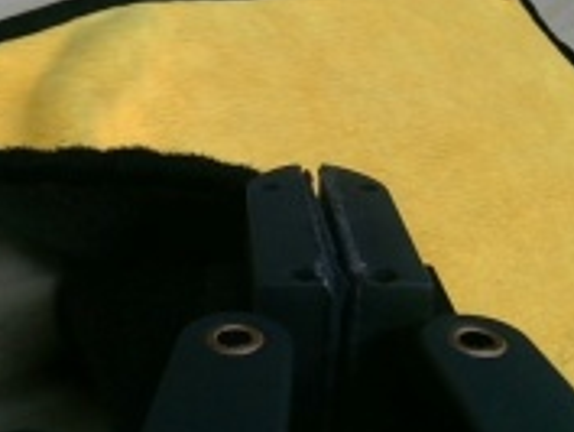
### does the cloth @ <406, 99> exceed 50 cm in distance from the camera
No.

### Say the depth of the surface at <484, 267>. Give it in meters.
0.245 m.

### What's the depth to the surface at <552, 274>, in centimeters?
26.0 cm.

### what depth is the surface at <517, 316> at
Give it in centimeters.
23.7 cm.

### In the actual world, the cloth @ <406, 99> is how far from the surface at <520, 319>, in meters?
0.097 m.

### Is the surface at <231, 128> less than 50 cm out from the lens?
Yes.

